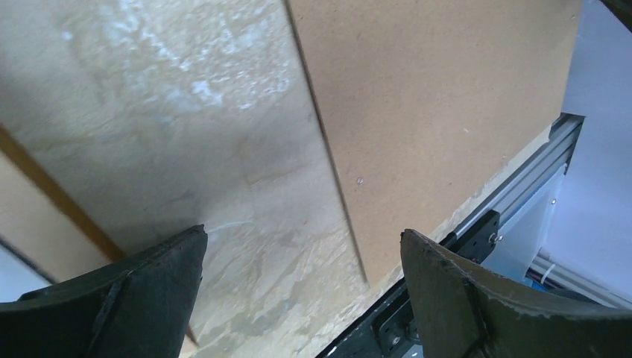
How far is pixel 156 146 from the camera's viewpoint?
4.93 inches

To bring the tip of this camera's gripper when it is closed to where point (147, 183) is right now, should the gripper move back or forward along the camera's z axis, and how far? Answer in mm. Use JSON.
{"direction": "back", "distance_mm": 20}

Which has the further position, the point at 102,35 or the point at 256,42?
the point at 256,42

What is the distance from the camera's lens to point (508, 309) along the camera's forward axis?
66 millimetres

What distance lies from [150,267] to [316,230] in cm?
11.5

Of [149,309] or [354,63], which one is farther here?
[354,63]

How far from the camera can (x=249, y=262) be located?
17.8cm

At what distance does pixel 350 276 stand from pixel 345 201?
7.2cm

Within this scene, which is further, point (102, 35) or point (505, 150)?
point (505, 150)

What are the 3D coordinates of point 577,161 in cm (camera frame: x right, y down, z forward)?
(37.8, -3.0, 46.6)

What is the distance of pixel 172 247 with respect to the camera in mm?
111

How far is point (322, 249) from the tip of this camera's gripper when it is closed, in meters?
0.067

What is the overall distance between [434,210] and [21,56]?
27.3 centimetres

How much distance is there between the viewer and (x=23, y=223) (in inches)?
4.29

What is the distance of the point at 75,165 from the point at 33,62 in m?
0.034

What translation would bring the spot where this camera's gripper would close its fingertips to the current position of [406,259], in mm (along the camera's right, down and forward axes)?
(45, 9, -10)

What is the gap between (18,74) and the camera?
0.309ft

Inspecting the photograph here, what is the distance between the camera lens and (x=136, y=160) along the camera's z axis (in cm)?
12.3

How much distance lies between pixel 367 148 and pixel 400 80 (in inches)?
1.78

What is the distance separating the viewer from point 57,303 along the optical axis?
6.5 cm

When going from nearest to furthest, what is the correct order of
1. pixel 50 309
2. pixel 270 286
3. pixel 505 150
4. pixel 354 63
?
pixel 50 309 → pixel 354 63 → pixel 270 286 → pixel 505 150

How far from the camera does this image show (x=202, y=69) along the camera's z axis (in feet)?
0.407

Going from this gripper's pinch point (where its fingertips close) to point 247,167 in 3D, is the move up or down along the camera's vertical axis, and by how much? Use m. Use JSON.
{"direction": "up", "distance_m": 0.031}

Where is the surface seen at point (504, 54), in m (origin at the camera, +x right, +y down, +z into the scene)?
(0.146, -0.101, 0.251)

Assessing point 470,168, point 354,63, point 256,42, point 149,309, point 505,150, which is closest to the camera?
point 149,309

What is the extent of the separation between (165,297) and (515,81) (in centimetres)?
31.0

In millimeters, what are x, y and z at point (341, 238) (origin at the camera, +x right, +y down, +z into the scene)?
(14, 38, 218)
